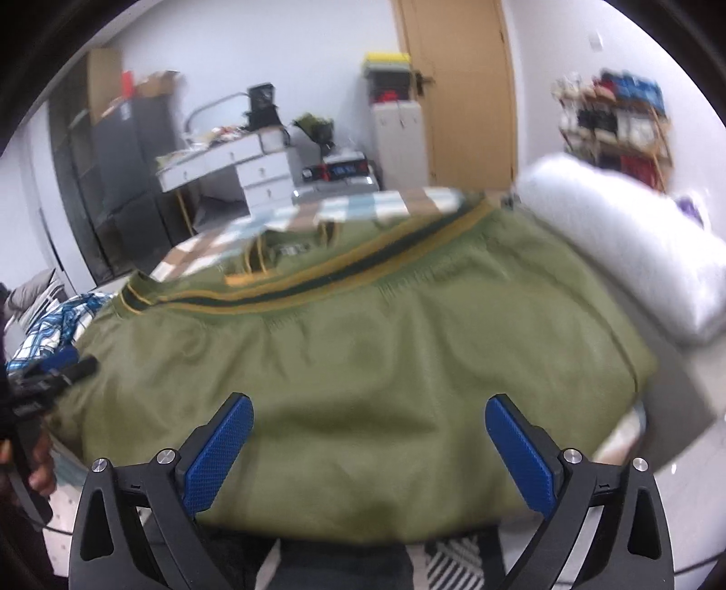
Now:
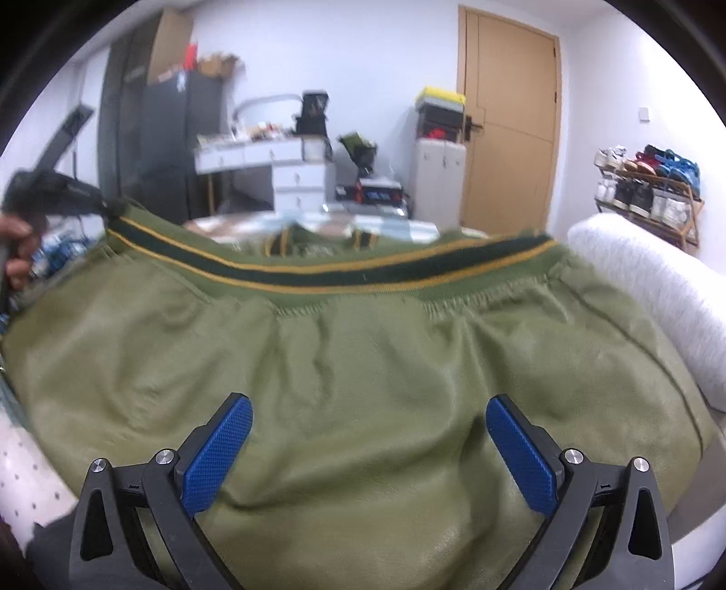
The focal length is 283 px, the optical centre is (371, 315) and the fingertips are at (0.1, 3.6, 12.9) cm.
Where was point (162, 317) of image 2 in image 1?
[182, 354]
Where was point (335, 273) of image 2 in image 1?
[306, 282]
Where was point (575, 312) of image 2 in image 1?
[512, 269]
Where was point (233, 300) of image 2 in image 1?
[231, 325]
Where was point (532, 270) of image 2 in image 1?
[470, 238]
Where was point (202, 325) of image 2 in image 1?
[213, 351]
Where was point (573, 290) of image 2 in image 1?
[509, 248]
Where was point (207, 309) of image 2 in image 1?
[214, 337]
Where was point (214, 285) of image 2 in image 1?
[215, 317]
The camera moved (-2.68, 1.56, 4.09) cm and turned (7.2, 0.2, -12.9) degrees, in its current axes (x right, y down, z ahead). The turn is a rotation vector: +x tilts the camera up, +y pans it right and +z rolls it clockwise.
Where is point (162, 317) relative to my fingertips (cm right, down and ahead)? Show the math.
Same point in image 1: (182, 354)
Lens distortion: too large to triangulate
Depth by eye ≈ 14.6 cm
Right of the camera ≈ -13.6 cm
Down from the camera ≈ 0.1 cm
Offset = (right, down, depth) - fingertips = (-13.6, 0.1, 14.6) - (0.1, 3.6, 12.9) = (-13.7, -3.5, 1.7) cm
Between the fingers? no
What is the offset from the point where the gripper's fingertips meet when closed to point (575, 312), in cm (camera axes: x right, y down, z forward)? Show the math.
Same point in image 1: (512, 269)
Lens distortion: too large to triangulate
Depth by eye ≈ 14.5 cm
Right of the camera ≈ 12.9 cm
Down from the camera ≈ -0.2 cm
Offset = (right, down, depth) - fingertips = (12.9, -0.2, 14.5) - (0.1, 3.6, 12.9) = (12.8, -3.8, 1.6) cm
Between the fingers? no
